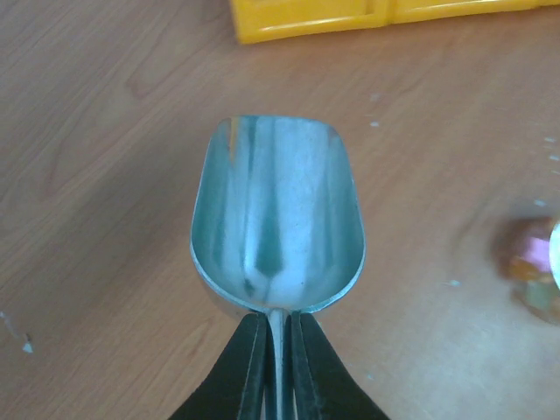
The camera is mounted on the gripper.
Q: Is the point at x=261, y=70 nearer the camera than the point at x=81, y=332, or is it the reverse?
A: The closer one is the point at x=81, y=332.
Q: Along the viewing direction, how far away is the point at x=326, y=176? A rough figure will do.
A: About 14 centimeters from the camera.
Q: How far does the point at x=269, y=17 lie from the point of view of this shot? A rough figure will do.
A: The camera is 26 centimeters from the point at x=269, y=17.
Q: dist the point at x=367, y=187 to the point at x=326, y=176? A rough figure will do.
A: Close to 14 centimeters.
